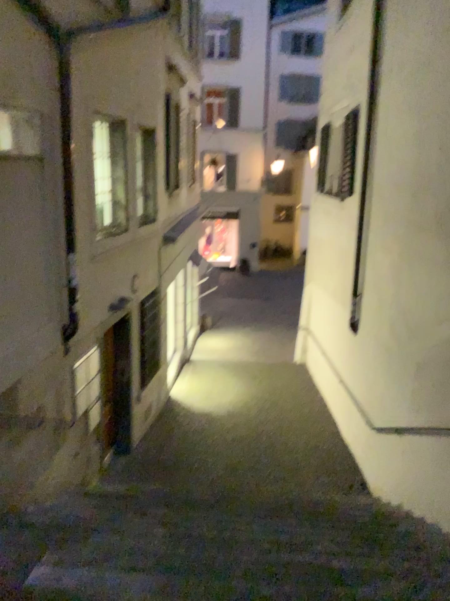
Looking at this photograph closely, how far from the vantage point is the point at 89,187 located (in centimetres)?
468

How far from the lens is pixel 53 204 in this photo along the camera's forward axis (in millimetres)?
4391

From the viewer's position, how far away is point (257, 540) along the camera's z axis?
3055 mm

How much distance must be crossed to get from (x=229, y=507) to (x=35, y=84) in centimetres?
376

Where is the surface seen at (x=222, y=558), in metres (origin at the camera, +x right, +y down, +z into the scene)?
(-0.01, 1.38, 2.60)

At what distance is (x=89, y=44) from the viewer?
447 cm

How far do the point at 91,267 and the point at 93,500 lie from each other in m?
2.14

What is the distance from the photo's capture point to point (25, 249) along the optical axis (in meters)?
3.93

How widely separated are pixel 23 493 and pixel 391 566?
2.89 meters

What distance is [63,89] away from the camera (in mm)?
4273

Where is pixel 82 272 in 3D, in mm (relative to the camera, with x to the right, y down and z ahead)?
(-1357, -206, 4770)

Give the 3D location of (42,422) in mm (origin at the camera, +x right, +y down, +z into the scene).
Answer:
(-1594, 1126, 4375)

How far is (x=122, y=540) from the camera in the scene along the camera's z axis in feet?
9.57

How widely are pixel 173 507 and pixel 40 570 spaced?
6.44 ft

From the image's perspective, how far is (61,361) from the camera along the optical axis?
4637 mm

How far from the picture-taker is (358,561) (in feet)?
8.96
